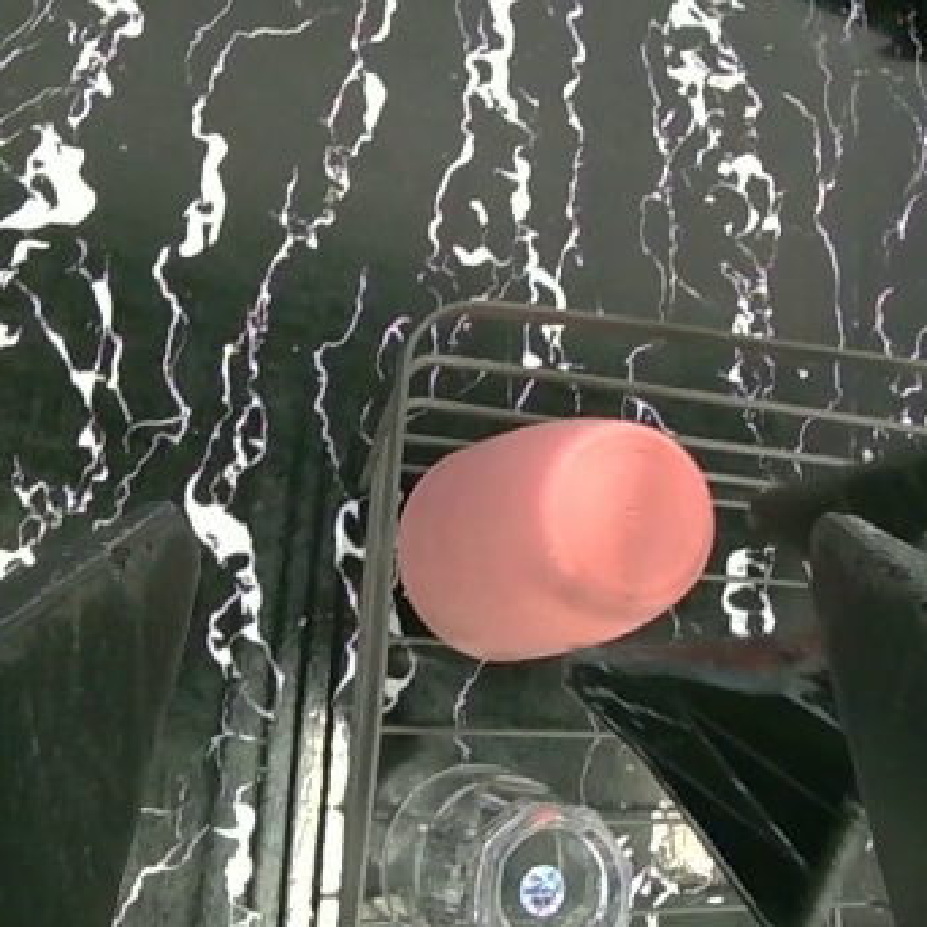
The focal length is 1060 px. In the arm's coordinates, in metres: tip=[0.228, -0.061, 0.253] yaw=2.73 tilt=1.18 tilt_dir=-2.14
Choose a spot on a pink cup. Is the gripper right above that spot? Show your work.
Pink cup: at (557, 535)
Spot straight below the gripper: (263, 638)
Error right in the picture: about 0.058 m
Error up in the picture: about 0.021 m
Picture right, in the arm's axes = (cos(yaw), sin(yaw)) = (cos(2.73), sin(2.73)) = (-0.916, 0.400)
Picture up, in the arm's axes = (-sin(yaw), cos(yaw)) = (-0.400, -0.916)
Move = error right * picture right + error up * picture up = 0.058 * (-0.916, 0.400) + 0.021 * (-0.400, -0.916) = (-0.062, 0.004) m
New position = tip + move = (0.228, -0.061) + (-0.062, 0.004) = (0.166, -0.057) m
Distance to move = sqrt((-0.062)^2 + 0.004^2) = 0.062 m
Lined up (within 0.02 m)? 0.062 >= 0.02, so no
